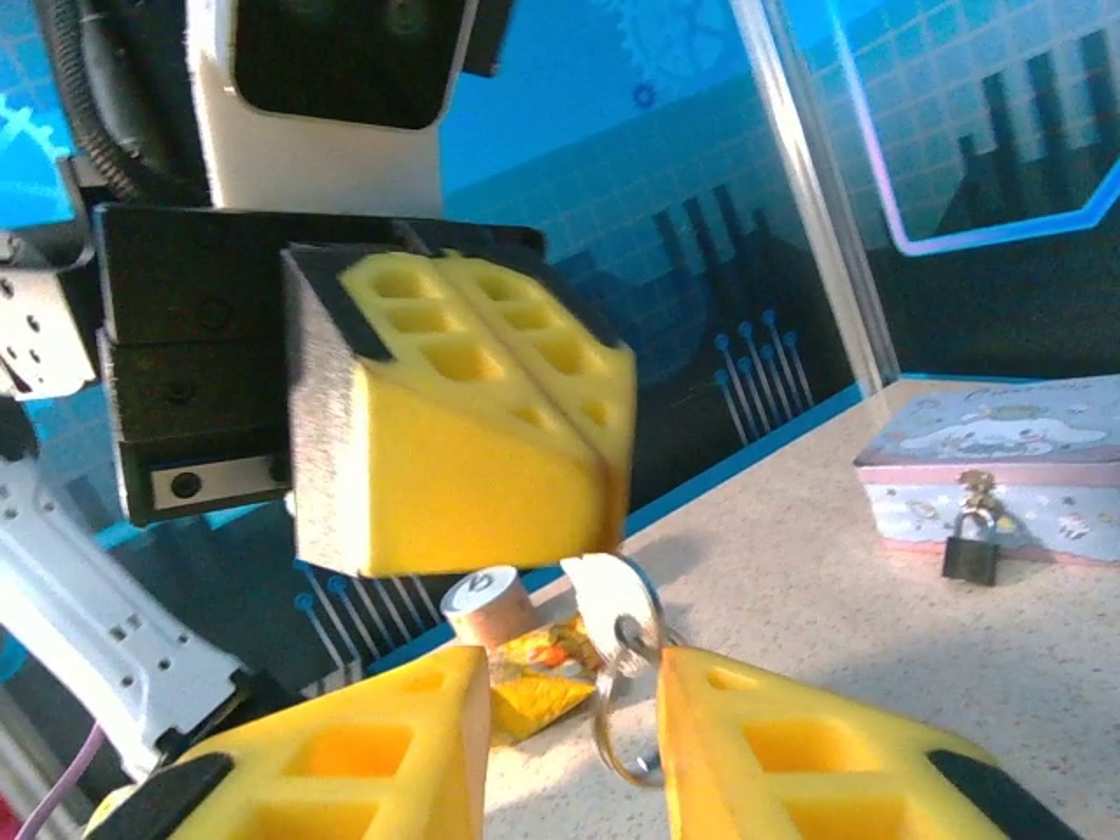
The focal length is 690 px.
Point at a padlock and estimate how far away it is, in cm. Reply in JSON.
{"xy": [970, 559], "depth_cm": 45.0}
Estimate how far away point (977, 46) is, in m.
0.626
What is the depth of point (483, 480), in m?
0.094
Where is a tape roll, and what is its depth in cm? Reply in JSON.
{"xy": [487, 608], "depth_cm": 58.9}
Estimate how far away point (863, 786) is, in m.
0.059
